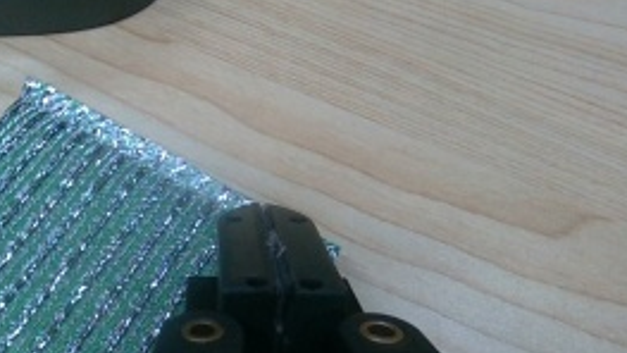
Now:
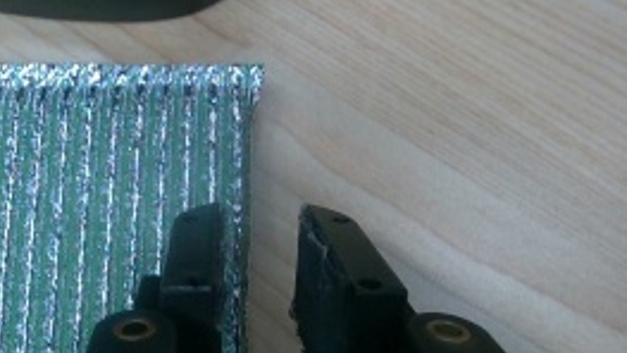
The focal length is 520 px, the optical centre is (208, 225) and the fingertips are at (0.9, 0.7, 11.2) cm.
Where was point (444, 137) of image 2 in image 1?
[357, 96]
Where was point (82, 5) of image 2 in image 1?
[12, 18]
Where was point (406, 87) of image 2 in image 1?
[314, 61]
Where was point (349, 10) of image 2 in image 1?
[254, 10]
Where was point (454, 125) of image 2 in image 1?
[363, 86]
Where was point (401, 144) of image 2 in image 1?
[319, 105]
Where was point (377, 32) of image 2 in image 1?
[282, 23]
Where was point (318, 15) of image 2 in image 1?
[228, 15]
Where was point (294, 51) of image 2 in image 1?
[211, 43]
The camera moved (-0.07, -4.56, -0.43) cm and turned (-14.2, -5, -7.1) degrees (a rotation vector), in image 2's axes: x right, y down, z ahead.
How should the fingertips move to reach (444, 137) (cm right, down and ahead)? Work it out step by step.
Same point in image 1: (357, 96)
Lens distortion: small
Without the rotation = (357, 96) rotated by (14.2, 5, 7.1) degrees = (451, -34)
Disparity in y = -34 − 137 = -171 px
Pixels from centre = -34 − 225 = -259 px
Depth = (focal length × move down − pixels from centre × move ahead) / disparity = (520 × (-4.56) − (-259) × (-0.43)) / (-171) = (-2371.2 − 111.37) / (-171) = -2482.57 / (-171) = 14.5 cm
Right of the camera = (x − centre x) × depth / focal length = (444 − 208) × 14.5 / 520 = 6.6 cm
Down from the camera = (y − centre y) × depth / focal length = (137 − 225) × 14.5 / 520 = -2.5 cm
Offset = (right, down, depth) − fingertips = (6.6, -2.5, 14.5) − (0.9, 0.7, 11.2) = (5.7, -3.2, 3.3) cm
Would closing now pinch that exact spot? no
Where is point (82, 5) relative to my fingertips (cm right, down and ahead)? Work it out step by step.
Same point in image 1: (12, 18)
Lens distortion: small
Without the rotation = (12, 18) rotated by (14.2, 5, 7.1) degrees = (76, -166)
Disparity in y = -166 − 5 = -171 px
Pixels from centre = -166 − 225 = -391 px
Depth = (focal length × move down − pixels from centre × move ahead) / disparity = (520 × (-4.56) − (-391) × (-0.43)) / (-171) = (-2371.2 − 168.13) / (-171) = -2539.33 / (-171) = 14.8 cm
Right of the camera = (x − centre x) × depth / focal length = (82 − 208) × 14.8 / 520 = -3.6 cm
Down from the camera = (y − centre y) × depth / focal length = (5 − 225) × 14.8 / 520 = -6.3 cm
Offset = (right, down, depth) − fingertips = (-3.6, -6.3, 14.8) − (0.9, 0.7, 11.2) = (-4.5, -7.0, 3.6) cm
Would closing now pinch that exact spot? no
